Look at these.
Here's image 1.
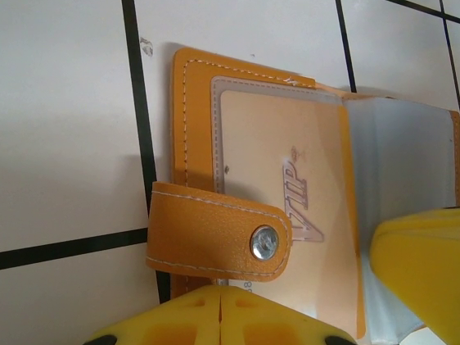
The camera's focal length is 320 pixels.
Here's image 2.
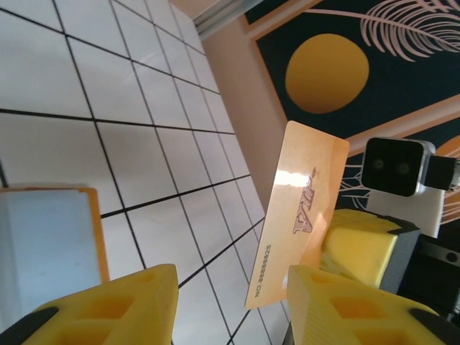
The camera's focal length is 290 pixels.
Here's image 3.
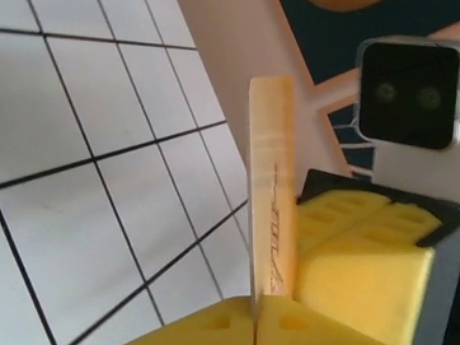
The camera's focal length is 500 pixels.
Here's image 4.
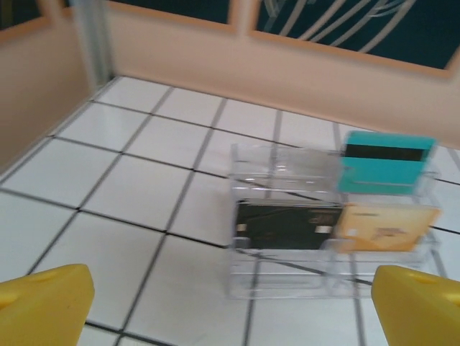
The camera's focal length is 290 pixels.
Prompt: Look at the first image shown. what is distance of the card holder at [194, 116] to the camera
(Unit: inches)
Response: 3.9 inches.

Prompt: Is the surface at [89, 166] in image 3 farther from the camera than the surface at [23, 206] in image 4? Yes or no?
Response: Yes.

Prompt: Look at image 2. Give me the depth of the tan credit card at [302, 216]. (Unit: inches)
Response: 5.5 inches.

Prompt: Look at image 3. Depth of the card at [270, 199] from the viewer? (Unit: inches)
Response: 4.5 inches.

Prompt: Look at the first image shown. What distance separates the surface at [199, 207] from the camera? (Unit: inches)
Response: 3.2 inches.

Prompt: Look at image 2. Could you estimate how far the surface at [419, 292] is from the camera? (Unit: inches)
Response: 7.4 inches.

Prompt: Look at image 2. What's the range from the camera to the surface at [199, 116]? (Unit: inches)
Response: 20.6 inches.

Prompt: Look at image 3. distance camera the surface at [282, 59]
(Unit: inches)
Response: 26.7 inches.

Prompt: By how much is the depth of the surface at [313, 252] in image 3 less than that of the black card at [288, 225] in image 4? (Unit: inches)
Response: 4.4 inches.

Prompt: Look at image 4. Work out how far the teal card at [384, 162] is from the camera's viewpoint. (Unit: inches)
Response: 10.4 inches.

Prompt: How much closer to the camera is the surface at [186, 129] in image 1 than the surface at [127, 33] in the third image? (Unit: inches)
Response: 15.4 inches.

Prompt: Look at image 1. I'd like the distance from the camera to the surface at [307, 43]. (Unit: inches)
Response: 5.4 inches.

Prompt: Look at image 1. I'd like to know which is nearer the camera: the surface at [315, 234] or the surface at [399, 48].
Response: The surface at [315, 234].

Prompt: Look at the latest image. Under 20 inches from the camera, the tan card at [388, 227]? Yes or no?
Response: Yes.

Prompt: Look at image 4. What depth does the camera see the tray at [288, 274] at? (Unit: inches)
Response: 10.9 inches.

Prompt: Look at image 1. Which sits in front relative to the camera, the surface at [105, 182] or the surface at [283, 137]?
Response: The surface at [105, 182].

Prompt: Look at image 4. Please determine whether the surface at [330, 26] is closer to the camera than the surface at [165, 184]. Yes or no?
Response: No.

